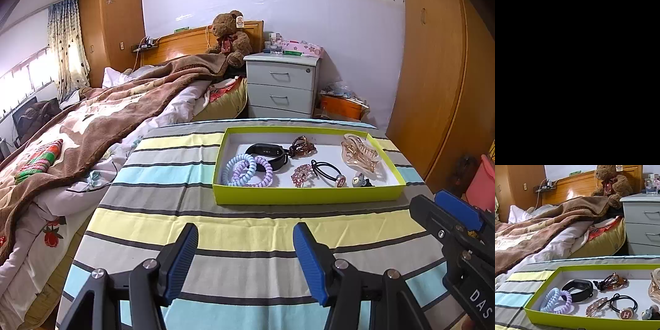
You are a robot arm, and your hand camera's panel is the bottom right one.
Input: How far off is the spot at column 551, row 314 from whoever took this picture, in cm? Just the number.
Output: 25.2
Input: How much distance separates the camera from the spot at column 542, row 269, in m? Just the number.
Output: 0.495
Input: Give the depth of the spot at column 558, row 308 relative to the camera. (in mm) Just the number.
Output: 307
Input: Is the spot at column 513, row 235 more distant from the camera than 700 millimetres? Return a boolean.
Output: true
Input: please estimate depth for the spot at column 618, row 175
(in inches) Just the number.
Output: 48.6
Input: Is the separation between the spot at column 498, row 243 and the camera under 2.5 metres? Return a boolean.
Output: true
